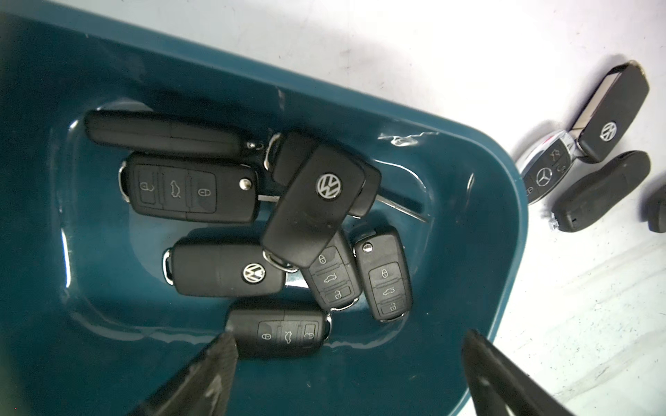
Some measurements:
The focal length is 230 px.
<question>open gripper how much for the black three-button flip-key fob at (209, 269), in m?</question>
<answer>0.030</answer>
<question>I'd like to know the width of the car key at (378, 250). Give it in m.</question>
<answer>0.031</answer>
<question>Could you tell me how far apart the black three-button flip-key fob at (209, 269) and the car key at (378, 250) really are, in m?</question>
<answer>0.098</answer>
